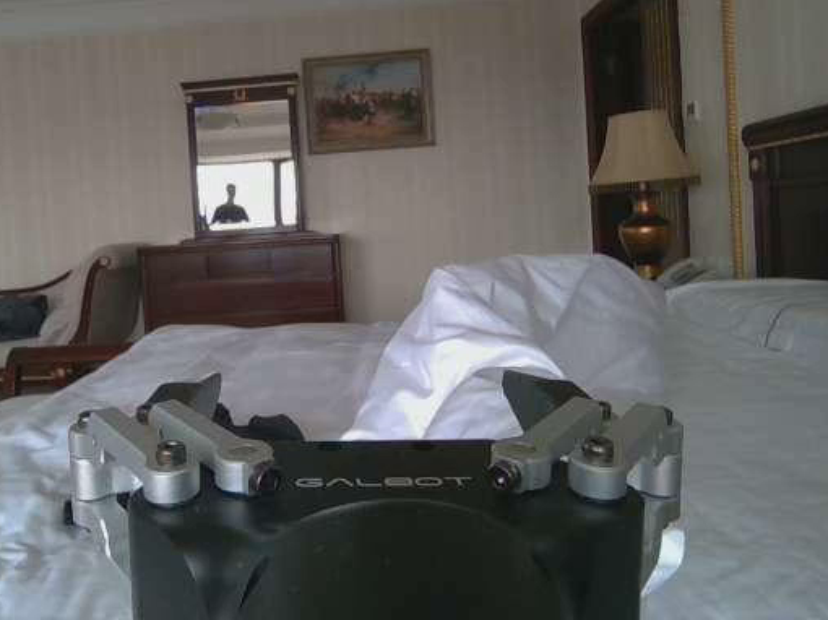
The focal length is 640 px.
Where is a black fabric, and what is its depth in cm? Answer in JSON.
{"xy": [13, 318], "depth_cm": 360.8}
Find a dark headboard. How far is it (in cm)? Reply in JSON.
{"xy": [797, 150], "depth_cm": 197.7}
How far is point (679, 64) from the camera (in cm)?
275.7
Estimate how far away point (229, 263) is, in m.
3.602
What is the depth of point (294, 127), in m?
3.997
